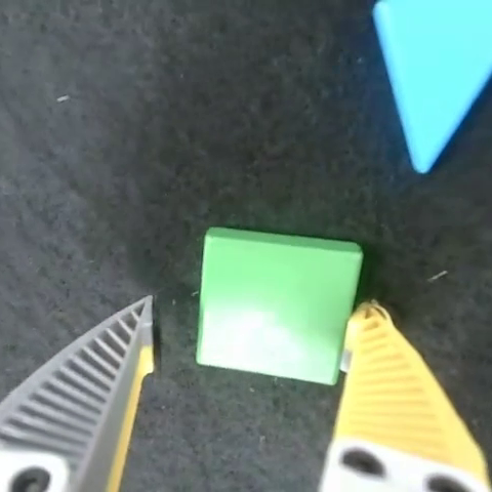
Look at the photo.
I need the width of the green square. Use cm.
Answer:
3.5 centimeters
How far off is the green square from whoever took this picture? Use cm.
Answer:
10.8 centimeters
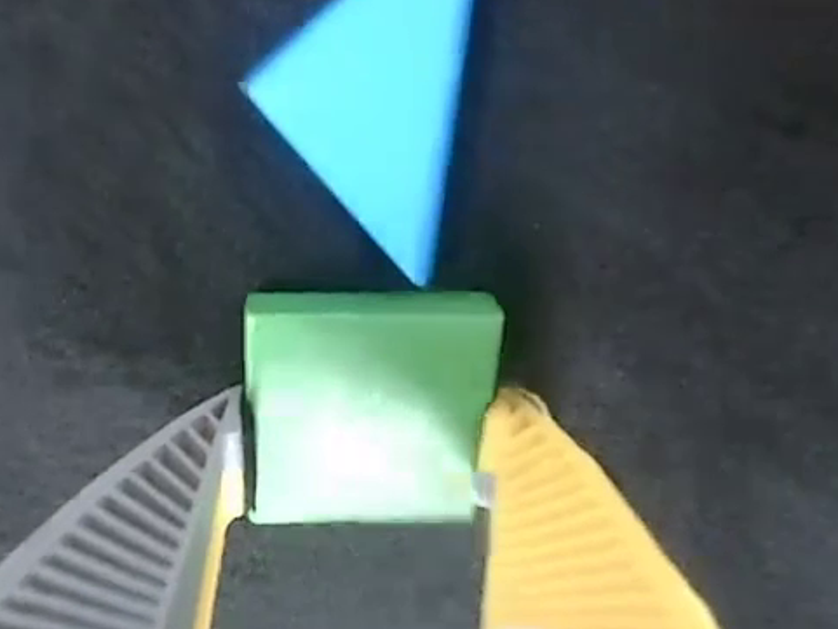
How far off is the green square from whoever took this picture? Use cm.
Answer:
11.8 centimeters
